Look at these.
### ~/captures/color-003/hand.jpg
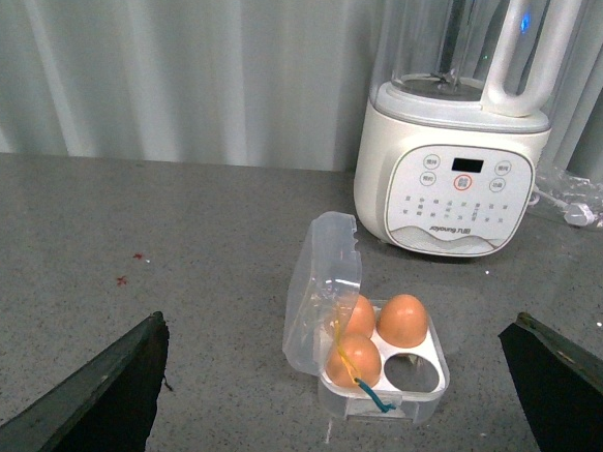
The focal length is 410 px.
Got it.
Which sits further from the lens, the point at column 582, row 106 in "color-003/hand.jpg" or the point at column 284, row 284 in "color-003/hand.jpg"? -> The point at column 582, row 106 in "color-003/hand.jpg".
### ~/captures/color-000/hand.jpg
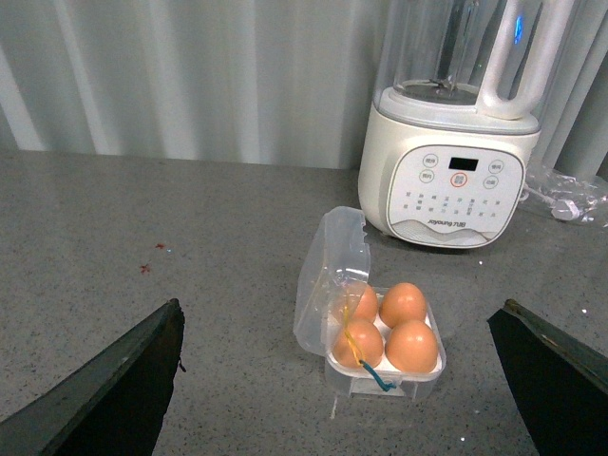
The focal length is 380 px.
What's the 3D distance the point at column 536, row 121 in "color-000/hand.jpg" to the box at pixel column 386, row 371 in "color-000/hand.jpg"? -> It's about 35.0 cm.
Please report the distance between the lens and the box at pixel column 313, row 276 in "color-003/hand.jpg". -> Estimated at 23.7 cm.
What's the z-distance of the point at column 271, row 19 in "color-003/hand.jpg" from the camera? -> It's about 62.7 cm away.
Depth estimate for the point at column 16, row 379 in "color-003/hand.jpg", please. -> The depth is 33.1 cm.
